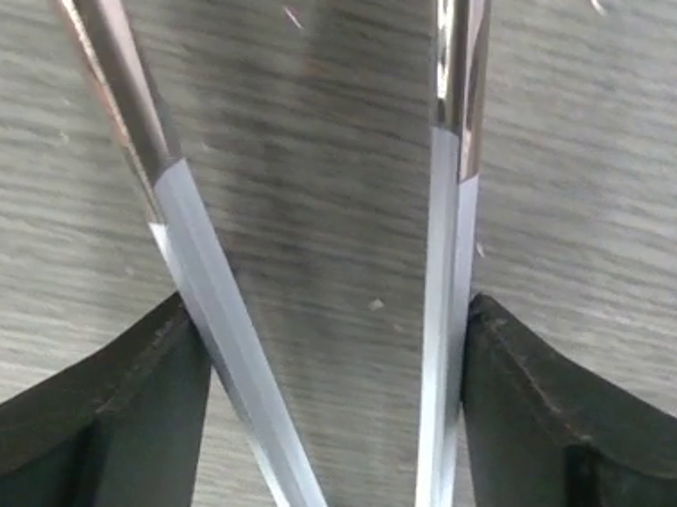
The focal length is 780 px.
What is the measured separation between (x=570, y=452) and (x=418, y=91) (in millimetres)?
75

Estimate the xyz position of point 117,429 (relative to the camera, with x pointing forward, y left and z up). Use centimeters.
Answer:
(9.1, 2.6, -2.0)

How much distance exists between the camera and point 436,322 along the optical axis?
15.5 centimetres

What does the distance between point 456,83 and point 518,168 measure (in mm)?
21

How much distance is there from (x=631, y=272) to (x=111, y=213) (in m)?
0.10

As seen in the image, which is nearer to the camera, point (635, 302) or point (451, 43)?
point (451, 43)

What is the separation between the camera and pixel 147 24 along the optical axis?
0.414ft

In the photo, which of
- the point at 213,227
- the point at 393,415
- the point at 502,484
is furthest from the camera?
the point at 393,415

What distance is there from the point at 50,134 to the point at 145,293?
3.6 cm

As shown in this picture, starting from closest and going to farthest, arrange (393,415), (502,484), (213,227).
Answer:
(502,484) < (213,227) < (393,415)

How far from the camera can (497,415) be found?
0.371 feet

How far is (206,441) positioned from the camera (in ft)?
0.57

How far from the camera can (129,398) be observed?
0.10 meters

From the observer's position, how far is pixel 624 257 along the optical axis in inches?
6.01

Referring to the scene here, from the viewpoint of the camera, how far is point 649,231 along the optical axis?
0.492ft

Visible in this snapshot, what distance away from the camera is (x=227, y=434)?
0.563ft

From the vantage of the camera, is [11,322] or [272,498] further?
[272,498]

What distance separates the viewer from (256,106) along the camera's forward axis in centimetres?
13.4

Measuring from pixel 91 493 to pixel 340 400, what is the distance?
9.0 centimetres

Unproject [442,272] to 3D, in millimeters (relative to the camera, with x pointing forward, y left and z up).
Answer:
(150, -20, -3)

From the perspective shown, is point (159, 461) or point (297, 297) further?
point (297, 297)

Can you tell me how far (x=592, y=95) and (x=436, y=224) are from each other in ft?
0.12

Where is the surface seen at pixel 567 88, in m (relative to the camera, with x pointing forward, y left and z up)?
(0.135, -0.040, 0.029)
